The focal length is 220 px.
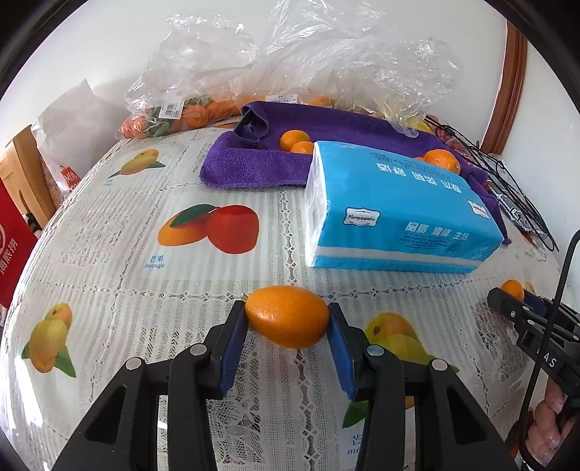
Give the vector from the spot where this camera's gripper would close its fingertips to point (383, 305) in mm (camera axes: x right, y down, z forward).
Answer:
(64, 1, 3)

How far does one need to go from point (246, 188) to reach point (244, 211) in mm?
33

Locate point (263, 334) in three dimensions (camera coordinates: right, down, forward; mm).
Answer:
(-11, 41, 104)

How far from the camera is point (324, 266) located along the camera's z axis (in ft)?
0.484

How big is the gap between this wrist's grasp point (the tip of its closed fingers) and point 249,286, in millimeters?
27

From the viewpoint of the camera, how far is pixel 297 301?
0.341ft

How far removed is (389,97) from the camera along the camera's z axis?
26.6 cm

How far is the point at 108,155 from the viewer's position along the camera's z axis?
0.258 meters

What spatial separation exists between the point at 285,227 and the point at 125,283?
0.128 meters

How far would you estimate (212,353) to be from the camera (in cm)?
7.2

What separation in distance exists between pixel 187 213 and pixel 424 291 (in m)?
0.199

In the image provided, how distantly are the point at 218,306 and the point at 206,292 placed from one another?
13 millimetres

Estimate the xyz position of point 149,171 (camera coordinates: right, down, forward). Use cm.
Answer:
(-16.4, -9.6, 21.9)

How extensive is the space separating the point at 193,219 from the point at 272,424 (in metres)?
0.156

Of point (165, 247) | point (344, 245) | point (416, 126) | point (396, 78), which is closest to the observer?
point (344, 245)

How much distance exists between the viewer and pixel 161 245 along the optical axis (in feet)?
0.496

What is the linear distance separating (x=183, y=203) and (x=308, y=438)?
19.7 centimetres

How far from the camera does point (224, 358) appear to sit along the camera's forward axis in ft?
0.231

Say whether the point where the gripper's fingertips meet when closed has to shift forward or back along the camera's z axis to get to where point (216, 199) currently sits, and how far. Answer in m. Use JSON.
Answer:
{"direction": "forward", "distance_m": 0.057}

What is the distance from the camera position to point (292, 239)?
16.4 centimetres

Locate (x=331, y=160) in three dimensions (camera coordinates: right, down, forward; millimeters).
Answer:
(28, -57, 129)

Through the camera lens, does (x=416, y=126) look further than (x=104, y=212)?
Yes

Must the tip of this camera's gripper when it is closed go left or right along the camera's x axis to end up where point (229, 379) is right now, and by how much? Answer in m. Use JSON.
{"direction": "left", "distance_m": 0.021}

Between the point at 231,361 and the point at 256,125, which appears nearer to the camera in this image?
the point at 231,361

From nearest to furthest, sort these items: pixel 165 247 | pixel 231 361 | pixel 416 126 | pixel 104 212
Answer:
pixel 231 361 → pixel 165 247 → pixel 104 212 → pixel 416 126

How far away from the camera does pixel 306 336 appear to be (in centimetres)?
10.0

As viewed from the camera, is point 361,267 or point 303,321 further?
point 361,267
